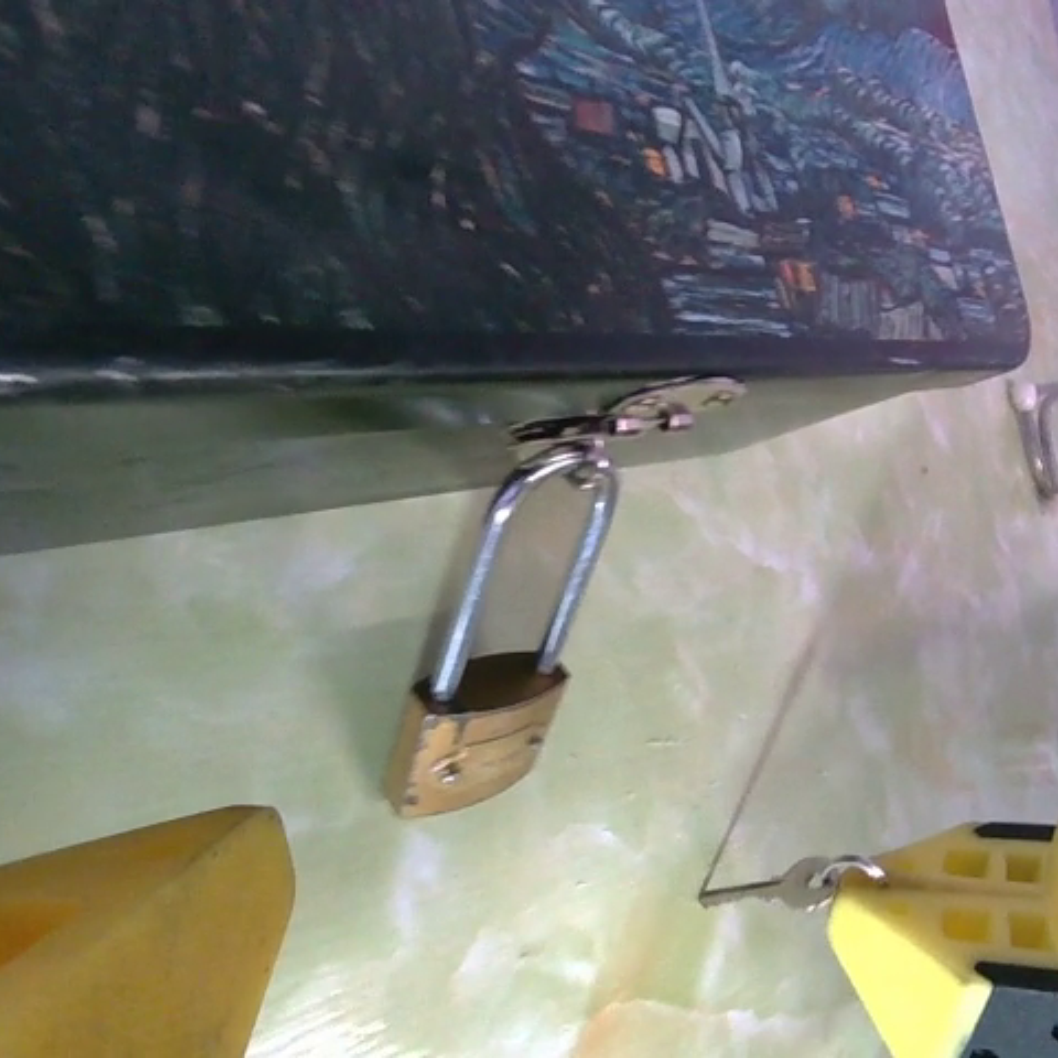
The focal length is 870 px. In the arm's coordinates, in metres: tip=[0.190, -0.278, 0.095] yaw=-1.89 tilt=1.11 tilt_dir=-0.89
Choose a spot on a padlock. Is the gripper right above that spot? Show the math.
Padlock: pixel (477, 717)
Where the gripper would land: (321, 807)
Error right in the image ≈ 0.012 m
Error up in the image ≈ 0.015 m
Image right, in the arm's axes = (cos(yaw), sin(yaw)) = (cos(-1.89), sin(-1.89)) = (-0.314, -0.949)
Image up, in the arm's axes = (-sin(yaw), cos(yaw)) = (0.949, -0.314)
Move = error right × image right + error up × image up = 0.012 × (-0.314, -0.949) + 0.015 × (0.949, -0.314) = (0.010, -0.016) m
Goal = tip + move = (0.190, -0.278) + (0.010, -0.016) = (0.200, -0.294) m
Distance to move = √(0.010² + (-0.016)²) = 0.019 m
Lined up (within 0.02 m)? 0.019 < 0.02, so yes
